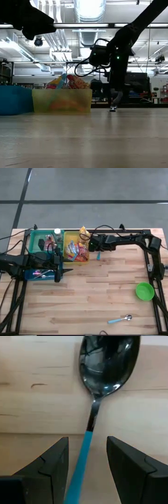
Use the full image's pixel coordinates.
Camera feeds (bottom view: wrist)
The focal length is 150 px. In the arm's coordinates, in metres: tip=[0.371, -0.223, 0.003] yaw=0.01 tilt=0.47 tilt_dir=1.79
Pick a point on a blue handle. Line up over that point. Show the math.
Blue handle: at (81, 457)
Spot straight below the gripper: (90, 444)
Offset right in the picture ≈ -0.007 m
Offset up in the picture ≈ -0.011 m
Picture right, in the arm's axes = (cos(yaw), sin(yaw)) = (cos(0.01), sin(0.01)) = (1.000, 0.010)
Picture up, in the arm's axes = (-sin(yaw), cos(yaw)) = (-0.010, 1.000)
Move = offset right · picture right + offset up · picture up = -0.007 · (1.000, 0.010) + (-0.011) · (-0.010, 1.000) = (-0.007, -0.011) m
New position = tip + move = (0.371, -0.223) + (-0.007, -0.011) = (0.364, -0.234) m
Length of the move = √((-0.007)² + (-0.011)²) = 0.013 m
Lined up before the move (within 0.02 m)? 0.013 < 0.02, so yes
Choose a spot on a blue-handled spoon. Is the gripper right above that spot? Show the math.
Blue-handled spoon: at (107, 359)
Spot straight below the gripper: (90, 444)
Offset right in the picture ≈ 0.012 m
Offset up in the picture ≈ 0.060 m
Picture right, in the arm's axes = (cos(yaw), sin(yaw)) = (cos(0.01), sin(0.01)) = (1.000, 0.010)
Picture up, in the arm's axes = (-sin(yaw), cos(yaw)) = (-0.010, 1.000)
Move = offset right · picture right + offset up · picture up = 0.012 · (1.000, 0.010) + 0.060 · (-0.010, 1.000) = (0.011, 0.060) m
New position = tip + move = (0.371, -0.223) + (0.011, 0.060) = (0.382, -0.163) m
Length of the move = √(0.011² + 0.060²) = 0.061 m
Lined up (within 0.02 m)? 0.061 ≥ 0.02, so no
